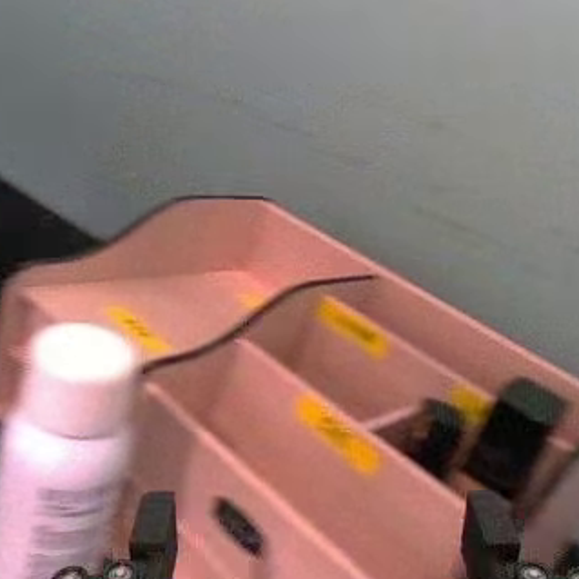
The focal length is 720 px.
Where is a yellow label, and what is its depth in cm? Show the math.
Pixel: (314, 412)
Edge pixels: (299, 399), (377, 469)
Span in pixels = sqrt((377 - 299)^2 + (469 - 399)^2) = 105 px
Real span: about 5.0 cm
Distance = focal length * real span / span in pixels = 720 * 5.0 / 105 = 34.3 cm
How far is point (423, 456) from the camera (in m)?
0.321
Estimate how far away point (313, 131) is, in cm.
55.9
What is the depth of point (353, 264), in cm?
45.4
